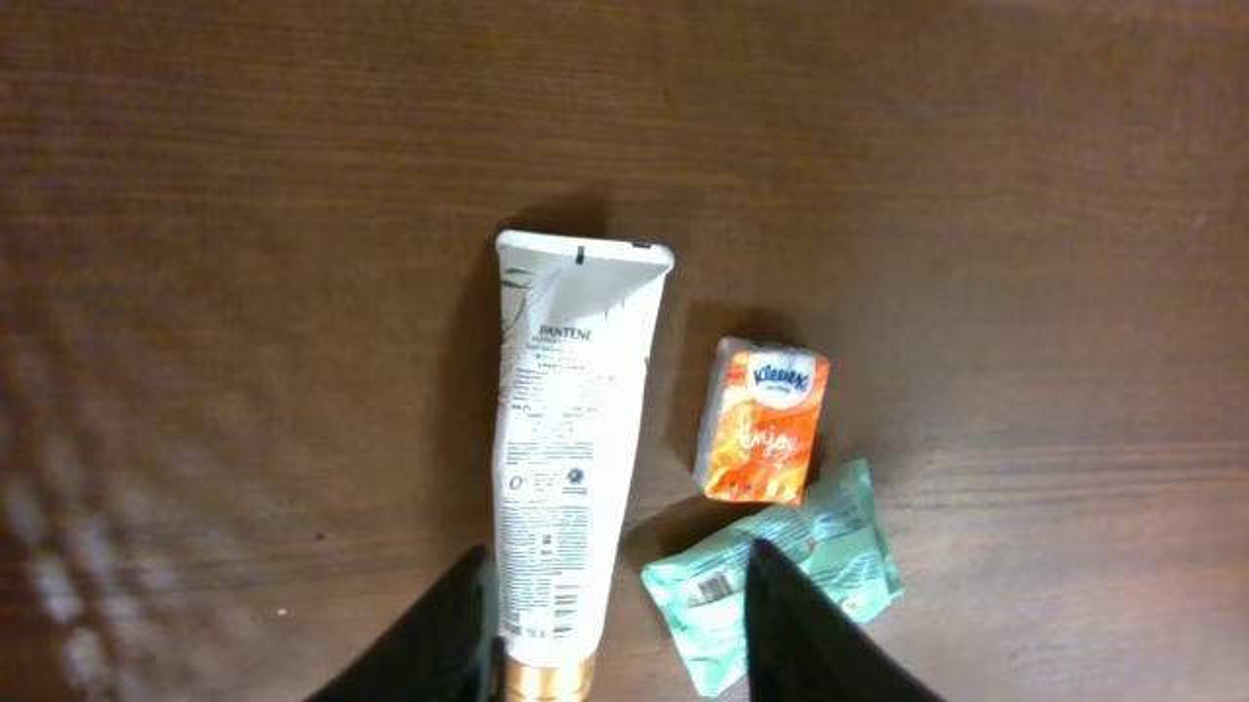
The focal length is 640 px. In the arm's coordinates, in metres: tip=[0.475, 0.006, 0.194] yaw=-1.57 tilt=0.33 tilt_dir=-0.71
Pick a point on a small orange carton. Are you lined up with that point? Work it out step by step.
Small orange carton: pixel (769, 377)
Spot straight below the gripper: (530, 350)
Gap right in the picture ≈ 0.110 m
Gap up in the picture ≈ -0.018 m
Picture right, in the arm's axes = (cos(yaw), sin(yaw)) = (cos(-1.57), sin(-1.57)) = (0.001, -1.000)
Picture up, in the arm's axes = (-sin(yaw), cos(yaw)) = (1.000, 0.001)
Move = gap right * picture right + gap up * picture up = 0.110 * (0.001, -1.000) + (-0.018) * (1.000, 0.001) = (-0.018, -0.110) m
New position = tip + move = (0.475, 0.006) + (-0.018, -0.110) = (0.457, -0.104) m
Distance to move = sqrt((-0.018)^2 + (-0.110)^2) = 0.111 m
Lined up (within 0.02 m)? 0.111 >= 0.02, so no
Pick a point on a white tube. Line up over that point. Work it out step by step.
White tube: pixel (582, 283)
Spot straight below the gripper: (530, 350)
Gap right in the picture ≈ 0.022 m
Gap up in the picture ≈ 0.026 m
Picture right, in the arm's axes = (cos(yaw), sin(yaw)) = (cos(-1.57), sin(-1.57)) = (0.001, -1.000)
Picture up, in the arm's axes = (-sin(yaw), cos(yaw)) = (1.000, 0.001)
Move = gap right * picture right + gap up * picture up = 0.022 * (0.001, -1.000) + 0.026 * (1.000, 0.001) = (0.026, -0.022) m
New position = tip + move = (0.475, 0.006) + (0.026, -0.022) = (0.501, -0.016) m
Distance to move = sqrt(0.026^2 + (-0.022)^2) = 0.034 m
Lined up already (within 0.02 m)? 0.034 >= 0.02, so no
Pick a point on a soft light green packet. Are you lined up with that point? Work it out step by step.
Soft light green packet: pixel (826, 533)
Spot straight below the gripper: (530, 350)
Gap right in the picture ≈ 0.143 m
Gap up in the picture ≈ -0.097 m
Picture right, in the arm's axes = (cos(yaw), sin(yaw)) = (cos(-1.57), sin(-1.57)) = (0.001, -1.000)
Picture up, in the arm's axes = (-sin(yaw), cos(yaw)) = (1.000, 0.001)
Move = gap right * picture right + gap up * picture up = 0.143 * (0.001, -1.000) + (-0.097) * (1.000, 0.001) = (-0.097, -0.143) m
New position = tip + move = (0.475, 0.006) + (-0.097, -0.143) = (0.378, -0.137) m
Distance to move = sqrt((-0.097)^2 + (-0.143)^2) = 0.173 m
Lined up (within 0.02 m)? 0.173 >= 0.02, so no
